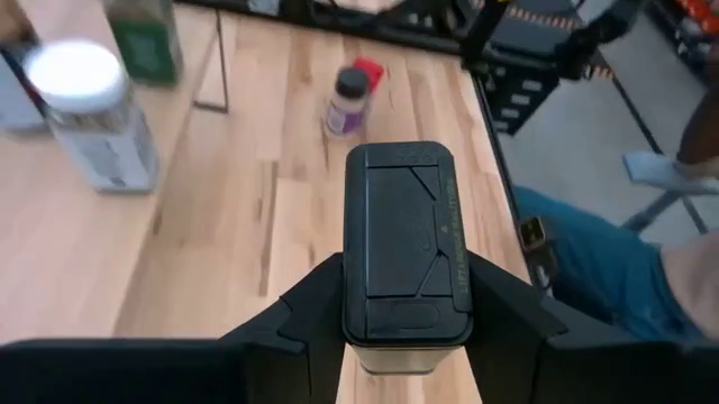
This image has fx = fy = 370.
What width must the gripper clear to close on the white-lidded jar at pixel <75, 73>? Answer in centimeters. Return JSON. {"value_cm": 5.1}
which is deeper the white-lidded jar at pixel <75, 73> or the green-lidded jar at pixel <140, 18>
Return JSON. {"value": "green-lidded jar"}
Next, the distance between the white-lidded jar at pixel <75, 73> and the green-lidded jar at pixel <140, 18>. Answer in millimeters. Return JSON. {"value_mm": 111}
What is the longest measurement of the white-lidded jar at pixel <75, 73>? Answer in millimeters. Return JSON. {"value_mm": 110}
